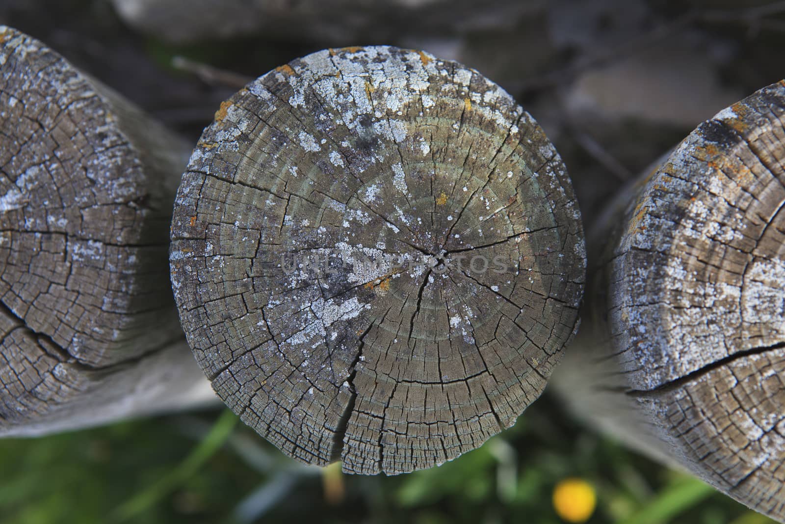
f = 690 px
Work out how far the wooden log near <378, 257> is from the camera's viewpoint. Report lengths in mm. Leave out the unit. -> 193
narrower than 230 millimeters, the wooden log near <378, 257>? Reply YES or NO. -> YES
